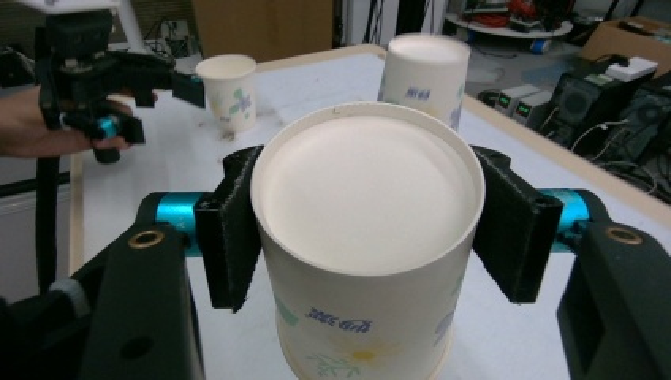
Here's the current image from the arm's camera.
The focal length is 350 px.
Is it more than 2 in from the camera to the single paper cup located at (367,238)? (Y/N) Y
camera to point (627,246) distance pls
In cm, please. It's roughly 6.5 cm from the lens.
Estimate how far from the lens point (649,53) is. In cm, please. Its depth is about 182.4 cm.
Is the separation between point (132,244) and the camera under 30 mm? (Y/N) N
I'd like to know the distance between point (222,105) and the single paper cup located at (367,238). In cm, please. It comes to 39.4 cm.
